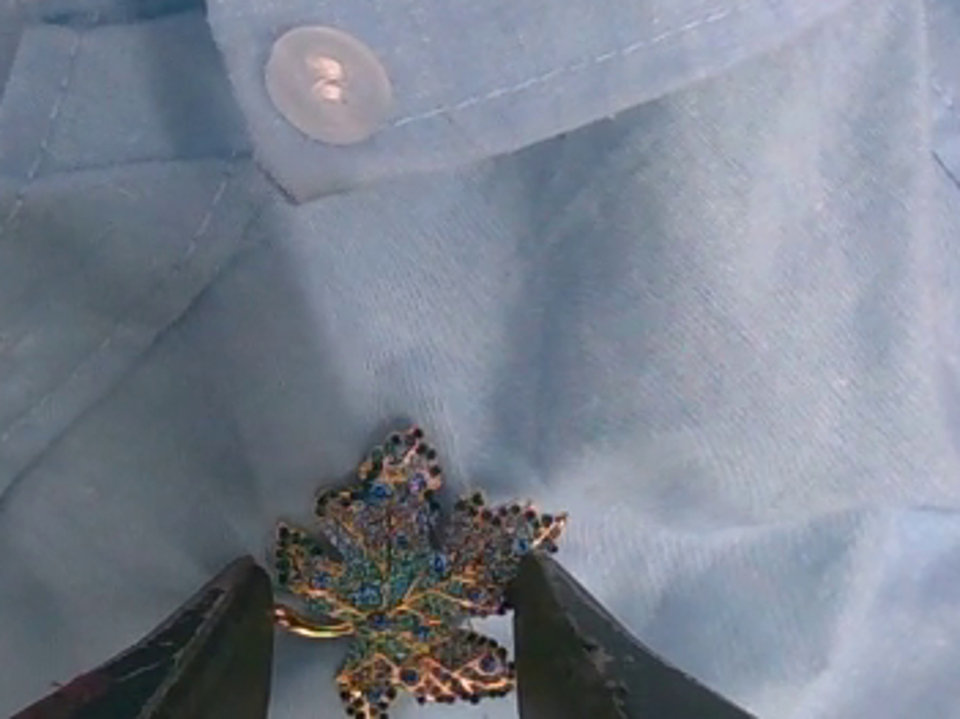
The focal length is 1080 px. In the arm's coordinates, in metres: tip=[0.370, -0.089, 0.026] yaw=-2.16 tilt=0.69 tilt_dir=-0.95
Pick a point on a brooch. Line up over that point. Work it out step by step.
Brooch: pixel (408, 583)
Where the gripper would land: (391, 572)
Gap right in the image ~ 0.001 m
Gap up in the image ~ 0.000 m
Image right, in the arm's axes = (cos(yaw), sin(yaw)) = (cos(-2.16), sin(-2.16)) = (-0.556, -0.831)
Image up, in the arm's axes = (-sin(yaw), cos(yaw)) = (0.831, -0.556)
Move = gap right * image right + gap up * image up = 0.001 * (-0.556, -0.831) + 0.000 * (0.831, -0.556) = (-0.001, -0.001) m
Target = tip + move = (0.370, -0.089) + (-0.001, -0.001) = (0.369, -0.090) m
Length of the move = sqrt((-0.001)**2 + (-0.001)**2) = 0.001 m
Lined up already (within 0.02 m)? 0.001 < 0.02, so yes
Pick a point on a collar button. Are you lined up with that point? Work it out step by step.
Collar button: pixel (326, 83)
Where the gripper would land: (391, 572)
Gap right in the image ~ -0.016 m
Gap up in the image ~ 0.062 m
Image right, in the arm's axes = (cos(yaw), sin(yaw)) = (cos(-2.16), sin(-2.16)) = (-0.556, -0.831)
Image up, in the arm's axes = (-sin(yaw), cos(yaw)) = (0.831, -0.556)
Move = gap right * image right + gap up * image up = -0.016 * (-0.556, -0.831) + 0.062 * (0.831, -0.556) = (0.060, -0.021) m
Target = tip + move = (0.370, -0.089) + (0.060, -0.021) = (0.430, -0.110) m
Length of the move = sqrt(0.060**2 + (-0.021)**2) = 0.064 m
Lined up (within 0.02 m)? 0.064 >= 0.02, so no
